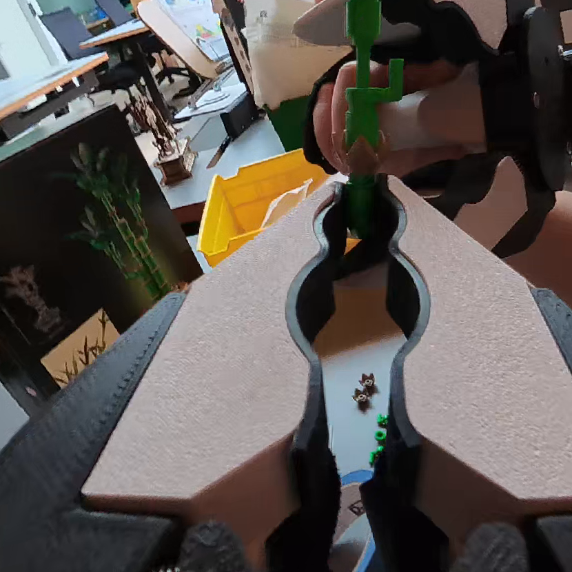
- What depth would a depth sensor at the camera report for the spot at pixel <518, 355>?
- 8.0 centimeters
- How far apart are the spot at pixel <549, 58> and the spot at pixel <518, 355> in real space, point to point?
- 17.4 centimeters
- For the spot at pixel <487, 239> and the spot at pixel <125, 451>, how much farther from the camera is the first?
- 9.5 centimeters
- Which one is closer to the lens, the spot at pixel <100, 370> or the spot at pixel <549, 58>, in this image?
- the spot at pixel <100, 370>
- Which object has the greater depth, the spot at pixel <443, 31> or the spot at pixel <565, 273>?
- the spot at pixel <565, 273>
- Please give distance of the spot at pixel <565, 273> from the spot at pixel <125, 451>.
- 33.4 centimeters
